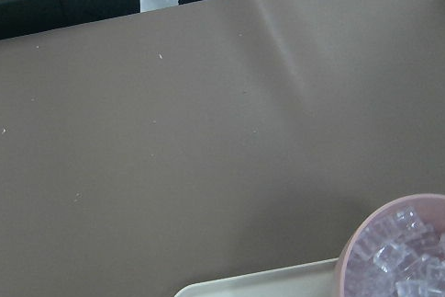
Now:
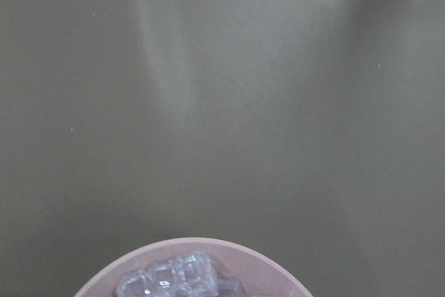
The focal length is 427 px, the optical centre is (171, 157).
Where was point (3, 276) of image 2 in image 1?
[241, 252]
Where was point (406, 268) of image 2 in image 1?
out of view
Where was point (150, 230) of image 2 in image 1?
[336, 200]
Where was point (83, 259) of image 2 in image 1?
[294, 230]
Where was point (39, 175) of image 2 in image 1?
[242, 172]
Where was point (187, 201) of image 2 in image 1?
[357, 174]
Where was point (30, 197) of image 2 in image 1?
[241, 190]
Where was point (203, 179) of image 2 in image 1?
[363, 155]
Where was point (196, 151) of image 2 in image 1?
[352, 133]
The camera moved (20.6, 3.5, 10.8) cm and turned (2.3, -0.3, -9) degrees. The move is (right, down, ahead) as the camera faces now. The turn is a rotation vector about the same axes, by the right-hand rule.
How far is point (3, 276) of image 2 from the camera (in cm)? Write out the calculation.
Same point in image 1: (241, 252)
Lens distortion: small
Corrected for the turn = (241, 252) rotated by (-2.3, 0.3, 9) degrees = (227, 280)
Shift in x = 227 - 3 = 224 px
Pixels from centre = 227 - 171 = 56 px
Depth = (focal length * move right - pixels from centre * move ahead) / shift = (427 * 20.6 - 56 * 10.8) / 224 = (8796.2 - 604.8) / 224 = 8191.4 / 224 = 36.6 cm
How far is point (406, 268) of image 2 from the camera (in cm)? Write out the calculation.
Same point in image 1: out of view, so can't triangulate
Depth by eye ≈ 40.8 cm
